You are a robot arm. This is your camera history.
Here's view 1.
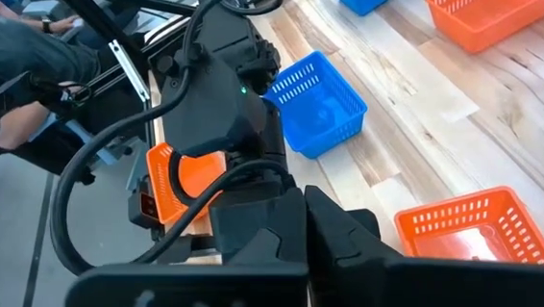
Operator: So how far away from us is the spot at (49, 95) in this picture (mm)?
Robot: 802
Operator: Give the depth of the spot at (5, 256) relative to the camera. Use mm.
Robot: 2082
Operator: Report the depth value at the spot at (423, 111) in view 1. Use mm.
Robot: 439
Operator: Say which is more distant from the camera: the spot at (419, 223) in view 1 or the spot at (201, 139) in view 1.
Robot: spot at (419, 223) in view 1
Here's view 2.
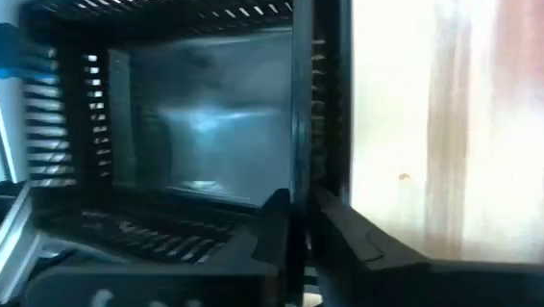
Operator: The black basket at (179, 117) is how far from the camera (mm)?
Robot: 218
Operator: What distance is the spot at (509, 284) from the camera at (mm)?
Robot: 33
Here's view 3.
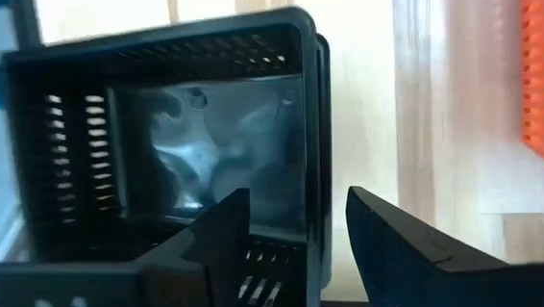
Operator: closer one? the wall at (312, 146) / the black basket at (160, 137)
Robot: wall
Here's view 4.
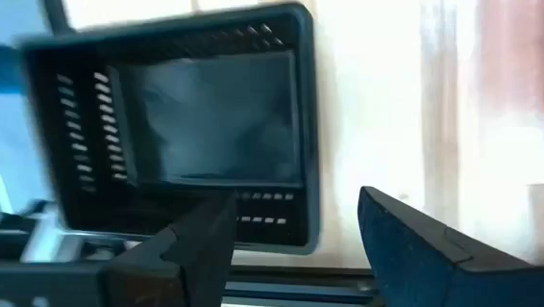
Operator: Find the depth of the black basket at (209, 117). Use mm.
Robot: 208
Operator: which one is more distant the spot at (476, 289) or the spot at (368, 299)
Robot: spot at (368, 299)
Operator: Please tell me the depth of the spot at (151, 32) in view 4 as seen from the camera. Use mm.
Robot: 142
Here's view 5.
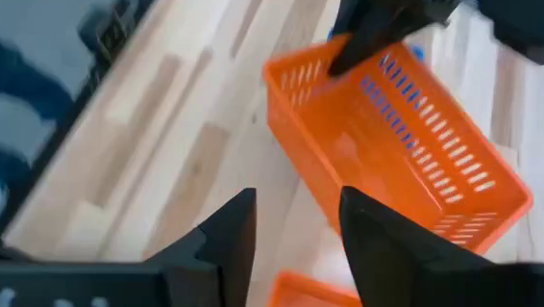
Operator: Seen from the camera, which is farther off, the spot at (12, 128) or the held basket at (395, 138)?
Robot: spot at (12, 128)
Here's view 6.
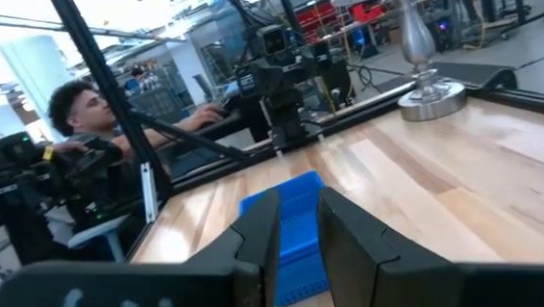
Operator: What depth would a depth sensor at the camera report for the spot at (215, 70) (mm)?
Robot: 4790
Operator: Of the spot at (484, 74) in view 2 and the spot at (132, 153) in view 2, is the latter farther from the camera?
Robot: Yep.
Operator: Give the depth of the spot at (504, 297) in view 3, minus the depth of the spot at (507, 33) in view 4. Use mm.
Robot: -117
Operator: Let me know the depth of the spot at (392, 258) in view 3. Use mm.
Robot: 74
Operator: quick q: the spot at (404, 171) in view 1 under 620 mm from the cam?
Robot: Yep.
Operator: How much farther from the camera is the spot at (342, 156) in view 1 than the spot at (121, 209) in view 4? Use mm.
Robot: 249
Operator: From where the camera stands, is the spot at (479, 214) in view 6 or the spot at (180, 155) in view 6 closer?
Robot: spot at (479, 214) in view 6
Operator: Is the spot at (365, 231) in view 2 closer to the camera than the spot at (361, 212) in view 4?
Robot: Yep.
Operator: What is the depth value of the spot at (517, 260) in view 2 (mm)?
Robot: 177
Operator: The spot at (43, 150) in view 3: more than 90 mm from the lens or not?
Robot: Yep.
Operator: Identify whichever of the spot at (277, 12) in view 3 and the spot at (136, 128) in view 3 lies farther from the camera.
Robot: spot at (136, 128) in view 3
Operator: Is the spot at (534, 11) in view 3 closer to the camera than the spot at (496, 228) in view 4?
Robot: Yep.
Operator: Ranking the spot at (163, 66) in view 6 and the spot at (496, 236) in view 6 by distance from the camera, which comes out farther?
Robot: spot at (163, 66) in view 6
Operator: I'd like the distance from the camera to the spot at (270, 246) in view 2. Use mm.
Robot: 65
